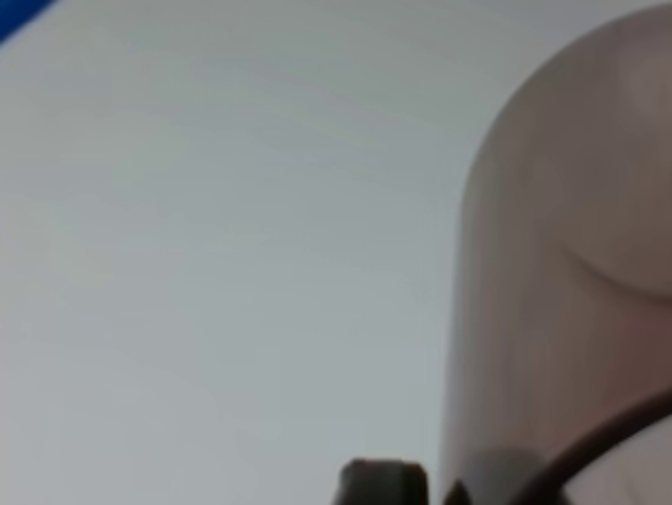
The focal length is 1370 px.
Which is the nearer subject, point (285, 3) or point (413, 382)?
point (285, 3)

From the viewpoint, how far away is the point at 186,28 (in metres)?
0.244

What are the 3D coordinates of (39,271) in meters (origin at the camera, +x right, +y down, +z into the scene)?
(-0.057, 0.004, 0.270)

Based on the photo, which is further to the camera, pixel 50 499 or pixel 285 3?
pixel 50 499

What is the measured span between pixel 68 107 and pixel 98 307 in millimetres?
42

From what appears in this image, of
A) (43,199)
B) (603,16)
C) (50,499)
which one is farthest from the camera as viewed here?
(50,499)

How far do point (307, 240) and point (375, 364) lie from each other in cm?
3.0

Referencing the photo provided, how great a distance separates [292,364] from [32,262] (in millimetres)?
54

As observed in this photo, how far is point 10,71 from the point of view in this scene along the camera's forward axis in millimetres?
251

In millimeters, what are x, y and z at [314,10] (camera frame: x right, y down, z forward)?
(-4, -43, 239)

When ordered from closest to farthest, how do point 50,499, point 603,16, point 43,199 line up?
point 603,16 → point 43,199 → point 50,499

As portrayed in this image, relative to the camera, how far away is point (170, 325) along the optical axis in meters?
0.272

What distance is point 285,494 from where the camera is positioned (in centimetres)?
28.8

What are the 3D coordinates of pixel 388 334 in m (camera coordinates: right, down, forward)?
(0.010, 0.016, 0.268)

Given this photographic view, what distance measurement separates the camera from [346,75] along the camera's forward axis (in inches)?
9.62

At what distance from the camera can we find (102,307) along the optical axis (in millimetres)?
272

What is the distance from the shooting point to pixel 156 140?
0.834 ft

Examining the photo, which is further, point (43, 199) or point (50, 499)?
point (50, 499)

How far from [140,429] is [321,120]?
0.079 metres

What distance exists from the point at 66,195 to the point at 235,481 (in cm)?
7.0

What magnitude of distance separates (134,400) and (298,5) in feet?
0.298

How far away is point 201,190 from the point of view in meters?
0.258

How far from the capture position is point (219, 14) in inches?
9.52
